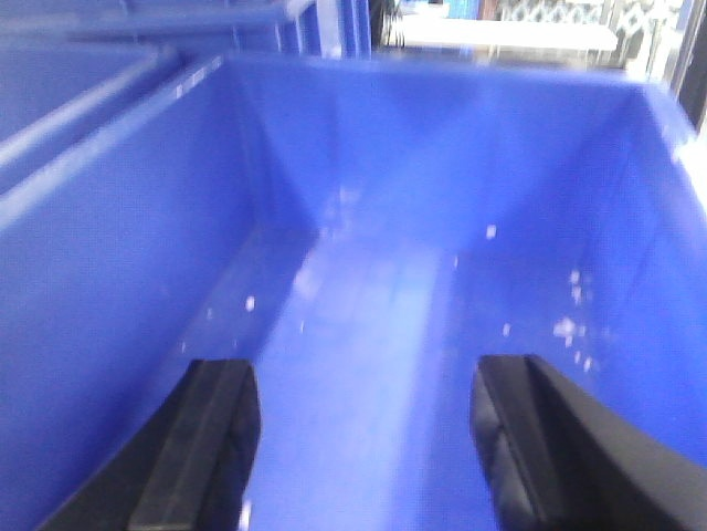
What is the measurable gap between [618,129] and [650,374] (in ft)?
0.63

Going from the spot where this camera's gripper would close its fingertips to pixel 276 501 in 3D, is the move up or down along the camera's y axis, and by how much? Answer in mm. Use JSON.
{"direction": "down", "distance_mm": 119}

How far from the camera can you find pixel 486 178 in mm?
460

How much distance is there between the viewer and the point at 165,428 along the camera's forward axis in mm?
88

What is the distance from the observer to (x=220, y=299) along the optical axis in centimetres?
45.6

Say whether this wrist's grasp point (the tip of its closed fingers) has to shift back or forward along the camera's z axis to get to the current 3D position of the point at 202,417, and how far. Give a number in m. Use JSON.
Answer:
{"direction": "back", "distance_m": 0.027}

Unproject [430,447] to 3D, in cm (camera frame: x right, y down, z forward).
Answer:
(4.8, 12.7, 34.7)

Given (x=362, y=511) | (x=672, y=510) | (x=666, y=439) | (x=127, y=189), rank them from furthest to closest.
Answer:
(x=127, y=189), (x=362, y=511), (x=666, y=439), (x=672, y=510)

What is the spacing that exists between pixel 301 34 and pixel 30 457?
0.39 metres

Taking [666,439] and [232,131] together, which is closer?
[666,439]

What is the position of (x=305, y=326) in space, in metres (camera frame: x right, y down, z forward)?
(-0.039, 0.064, 0.431)

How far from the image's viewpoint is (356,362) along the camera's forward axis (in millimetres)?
402

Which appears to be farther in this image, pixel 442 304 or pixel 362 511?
pixel 442 304

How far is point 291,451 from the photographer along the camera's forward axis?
0.35 metres

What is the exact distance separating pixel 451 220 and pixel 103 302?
0.29 m

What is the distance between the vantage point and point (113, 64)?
1.592 feet

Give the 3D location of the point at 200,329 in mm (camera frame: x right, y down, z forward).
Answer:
(-120, 65, 429)

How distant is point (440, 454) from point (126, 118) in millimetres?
290

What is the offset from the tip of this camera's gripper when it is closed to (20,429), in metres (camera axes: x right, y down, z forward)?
(-0.168, 0.063, 0.158)

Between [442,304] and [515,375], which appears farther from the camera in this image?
[442,304]

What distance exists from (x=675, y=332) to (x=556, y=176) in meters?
0.20

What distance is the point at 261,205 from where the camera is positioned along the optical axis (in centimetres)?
52.4

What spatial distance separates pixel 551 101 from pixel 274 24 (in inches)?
9.12

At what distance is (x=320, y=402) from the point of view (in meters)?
0.38

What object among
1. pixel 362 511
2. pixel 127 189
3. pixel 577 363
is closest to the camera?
pixel 362 511

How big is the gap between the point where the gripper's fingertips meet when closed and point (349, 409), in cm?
26.2

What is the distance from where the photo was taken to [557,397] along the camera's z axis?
0.10m
